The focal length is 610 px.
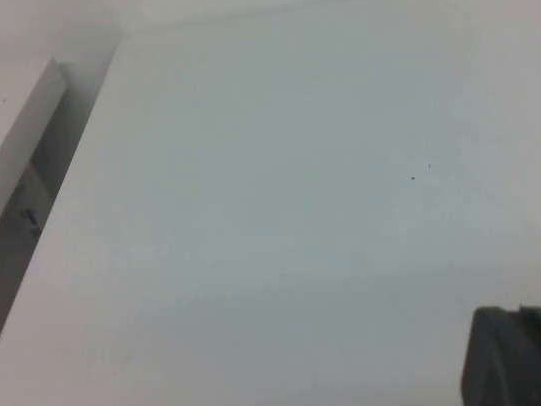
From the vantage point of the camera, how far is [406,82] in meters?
0.414

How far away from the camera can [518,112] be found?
367 millimetres

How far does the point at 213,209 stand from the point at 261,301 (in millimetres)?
78

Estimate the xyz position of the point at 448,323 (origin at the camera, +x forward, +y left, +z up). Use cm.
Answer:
(26.6, -7.8, -5.3)

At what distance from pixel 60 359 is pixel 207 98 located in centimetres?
22.2

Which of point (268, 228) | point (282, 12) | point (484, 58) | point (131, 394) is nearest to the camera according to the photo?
point (131, 394)

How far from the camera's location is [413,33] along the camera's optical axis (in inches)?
18.16

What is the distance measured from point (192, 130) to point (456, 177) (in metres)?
0.182

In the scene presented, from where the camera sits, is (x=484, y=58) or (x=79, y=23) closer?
(x=484, y=58)

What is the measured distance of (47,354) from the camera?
0.976ft

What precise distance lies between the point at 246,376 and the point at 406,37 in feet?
0.984

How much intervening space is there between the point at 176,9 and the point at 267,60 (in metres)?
0.121

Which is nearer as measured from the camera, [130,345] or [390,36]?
[130,345]

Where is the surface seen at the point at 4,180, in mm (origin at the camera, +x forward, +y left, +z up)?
(454, 194, 16)

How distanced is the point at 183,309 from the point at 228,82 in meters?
0.214

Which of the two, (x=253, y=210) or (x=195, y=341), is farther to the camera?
(x=253, y=210)

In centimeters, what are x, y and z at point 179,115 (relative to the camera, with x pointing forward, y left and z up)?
(43.8, 6.5, 6.3)

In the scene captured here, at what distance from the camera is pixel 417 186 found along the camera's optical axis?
33.5 cm

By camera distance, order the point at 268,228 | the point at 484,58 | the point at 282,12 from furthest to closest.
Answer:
the point at 282,12 → the point at 484,58 → the point at 268,228

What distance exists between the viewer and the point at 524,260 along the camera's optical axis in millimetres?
283

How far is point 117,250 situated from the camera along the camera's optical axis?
344mm

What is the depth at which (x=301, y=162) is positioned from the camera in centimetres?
37.1

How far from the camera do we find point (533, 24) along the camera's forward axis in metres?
0.437
